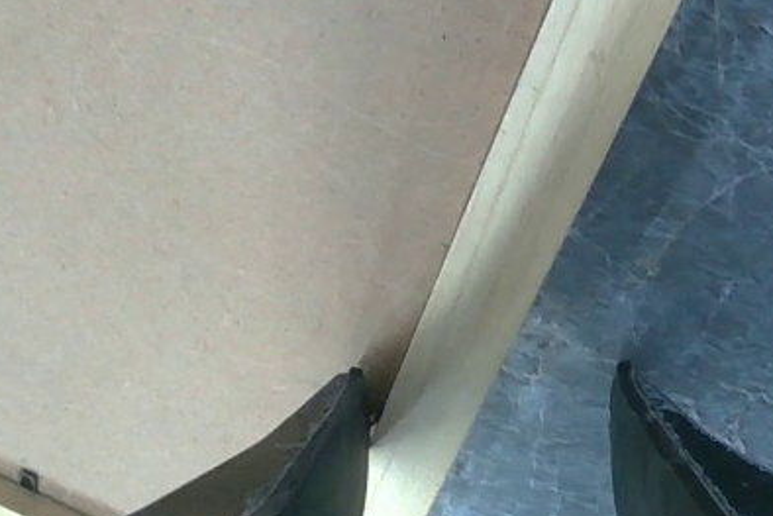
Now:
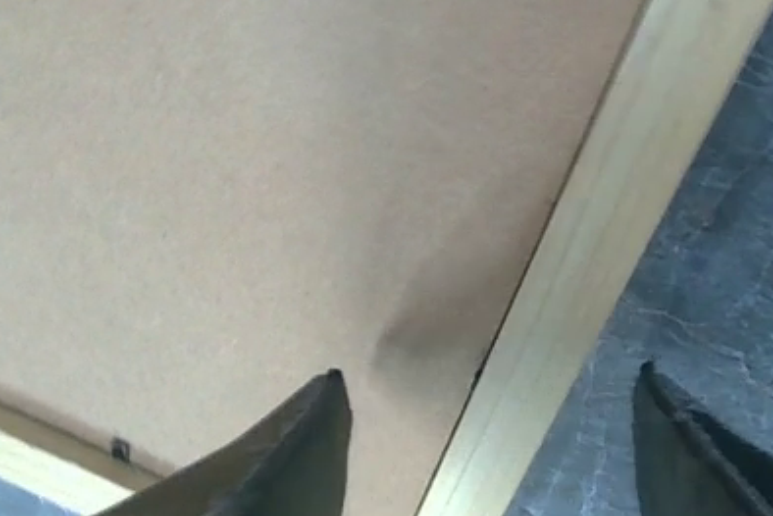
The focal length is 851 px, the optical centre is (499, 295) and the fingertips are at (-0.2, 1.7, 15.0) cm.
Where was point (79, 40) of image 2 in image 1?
out of view
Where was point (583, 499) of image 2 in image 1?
out of view
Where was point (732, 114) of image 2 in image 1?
[674, 166]
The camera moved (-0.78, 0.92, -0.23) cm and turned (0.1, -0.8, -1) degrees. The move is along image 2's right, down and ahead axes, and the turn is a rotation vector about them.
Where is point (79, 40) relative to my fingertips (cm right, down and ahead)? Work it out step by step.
Match in image 1: out of view, so can't triangulate
Estimated depth ≈ 14.6 cm
Right of the camera = (x - centre x) × depth / focal length = (79 - 499) × 14.6 / 851 = -7.2 cm
Down from the camera = (y - centre y) × depth / focal length = (40 - 295) × 14.6 / 851 = -4.4 cm
From the fingertips = (right, down, depth) - fingertips = (-7.2, -4.4, 14.6) - (-0.2, 1.7, 15.0) = (-7.0, -6.1, -0.4) cm
Is that point where the fingertips would close? no
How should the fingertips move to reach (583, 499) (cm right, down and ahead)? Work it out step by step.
Match in image 1: out of view, so can't triangulate
Estimated depth ≈ 17.8 cm
Right of the camera = (x - centre x) × depth / focal length = (583 - 499) × 17.8 / 851 = 1.8 cm
Down from the camera = (y - centre y) × depth / focal length = (499 - 295) × 17.8 / 851 = 4.3 cm
From the fingertips = (right, down, depth) - fingertips = (1.8, 4.3, 17.8) - (-0.2, 1.7, 15.0) = (2.0, 2.6, 2.8) cm
Is that point where the fingertips would close? no
